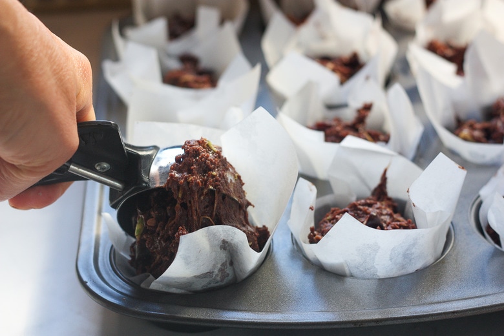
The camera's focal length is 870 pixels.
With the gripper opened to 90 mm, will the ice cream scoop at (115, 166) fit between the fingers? yep
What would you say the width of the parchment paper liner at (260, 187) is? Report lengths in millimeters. 98 mm
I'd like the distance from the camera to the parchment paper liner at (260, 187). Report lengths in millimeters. 436 mm
